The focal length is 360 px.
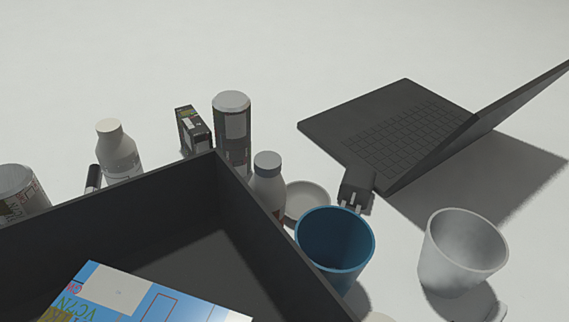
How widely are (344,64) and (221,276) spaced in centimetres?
62.1

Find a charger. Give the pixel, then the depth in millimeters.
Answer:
(356, 187), 504 millimeters

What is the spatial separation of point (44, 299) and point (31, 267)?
51 millimetres

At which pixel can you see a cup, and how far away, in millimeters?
(462,247), 452 millimeters

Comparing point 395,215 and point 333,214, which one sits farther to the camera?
point 395,215

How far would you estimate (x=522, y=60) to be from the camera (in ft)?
3.109

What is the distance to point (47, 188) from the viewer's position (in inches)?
20.68

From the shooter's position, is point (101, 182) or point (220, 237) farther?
point (101, 182)

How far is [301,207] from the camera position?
0.521 m

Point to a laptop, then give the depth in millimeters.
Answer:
(410, 128), 668 millimeters

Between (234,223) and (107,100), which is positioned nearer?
(234,223)

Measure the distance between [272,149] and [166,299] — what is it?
0.324 meters

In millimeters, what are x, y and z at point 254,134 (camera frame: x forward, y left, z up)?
(649, 54, 48)

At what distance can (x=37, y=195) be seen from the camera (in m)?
0.374

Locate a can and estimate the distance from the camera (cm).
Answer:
(233,128), 48.9 cm

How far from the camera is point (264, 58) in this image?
87.4 centimetres

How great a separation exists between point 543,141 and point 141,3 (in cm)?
111.5

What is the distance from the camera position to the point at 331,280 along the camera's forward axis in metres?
0.359

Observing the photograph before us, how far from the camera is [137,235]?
437 millimetres

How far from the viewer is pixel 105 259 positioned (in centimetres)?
42.8

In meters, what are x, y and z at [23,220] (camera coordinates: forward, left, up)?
(0.338, 0.246, -0.056)
